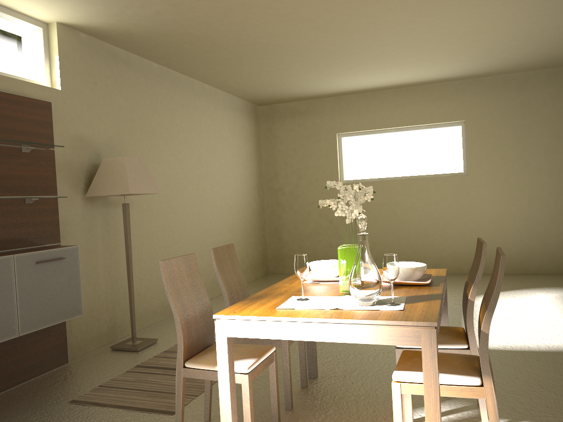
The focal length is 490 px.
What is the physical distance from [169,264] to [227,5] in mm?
2527

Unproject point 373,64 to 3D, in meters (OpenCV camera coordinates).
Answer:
(1.19, -1.89, 6.31)

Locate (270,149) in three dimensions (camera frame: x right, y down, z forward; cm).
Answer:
(-20, -108, 862)

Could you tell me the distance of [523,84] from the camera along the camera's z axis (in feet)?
23.6

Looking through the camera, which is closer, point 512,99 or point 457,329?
point 457,329

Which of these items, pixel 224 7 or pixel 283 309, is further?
pixel 224 7

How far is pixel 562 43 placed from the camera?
582 cm

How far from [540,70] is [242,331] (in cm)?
679

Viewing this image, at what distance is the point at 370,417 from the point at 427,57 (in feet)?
15.4

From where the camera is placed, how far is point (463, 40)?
18.0ft

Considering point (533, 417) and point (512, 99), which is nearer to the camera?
point (533, 417)

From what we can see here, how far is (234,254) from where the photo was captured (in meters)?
3.48

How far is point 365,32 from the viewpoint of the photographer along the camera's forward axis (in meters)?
5.04

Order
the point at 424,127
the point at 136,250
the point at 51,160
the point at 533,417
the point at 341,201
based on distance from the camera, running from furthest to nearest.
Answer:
the point at 424,127 > the point at 136,250 > the point at 51,160 > the point at 533,417 > the point at 341,201

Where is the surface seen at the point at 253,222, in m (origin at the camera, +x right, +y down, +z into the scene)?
(-0.47, 0.19, 8.16)

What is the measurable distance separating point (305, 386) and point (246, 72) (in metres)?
4.29

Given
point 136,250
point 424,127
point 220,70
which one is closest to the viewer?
point 136,250

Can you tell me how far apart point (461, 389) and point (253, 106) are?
686 centimetres

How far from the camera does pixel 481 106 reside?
291 inches

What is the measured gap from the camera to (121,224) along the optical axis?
502cm

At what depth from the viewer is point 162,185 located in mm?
5730

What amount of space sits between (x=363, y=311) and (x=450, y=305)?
3.81m

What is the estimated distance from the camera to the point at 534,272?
285 inches
